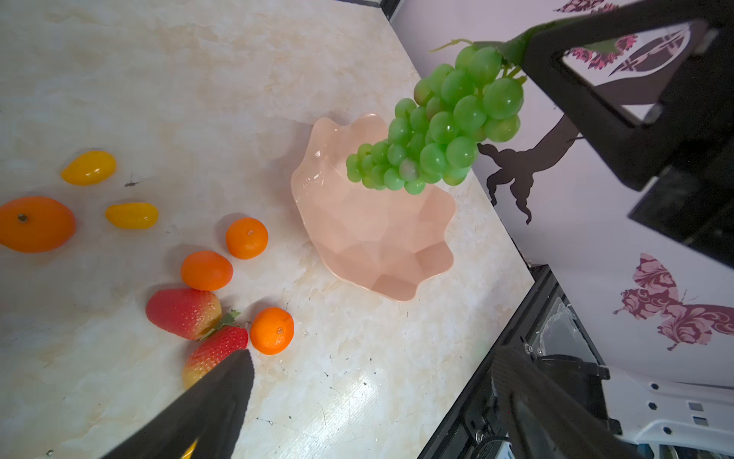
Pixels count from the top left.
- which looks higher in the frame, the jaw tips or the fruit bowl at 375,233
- In the frame, the fruit bowl at 375,233 appears higher than the jaw tips.
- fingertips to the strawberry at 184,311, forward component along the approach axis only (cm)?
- That'd be 10.5 cm.
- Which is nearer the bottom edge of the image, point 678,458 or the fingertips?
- Point 678,458 is nearer the bottom of the image than the fingertips.
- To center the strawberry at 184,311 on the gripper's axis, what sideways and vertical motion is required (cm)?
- The alignment correction needed for the strawberry at 184,311 in the gripper frame is 16.2 cm to the left and 8.1 cm down.
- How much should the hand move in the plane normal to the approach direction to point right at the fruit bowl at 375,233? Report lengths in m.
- You'd move 0.011 m to the right and 0.105 m down.
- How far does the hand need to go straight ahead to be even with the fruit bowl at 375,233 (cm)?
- 27.8 cm from the fingertips.
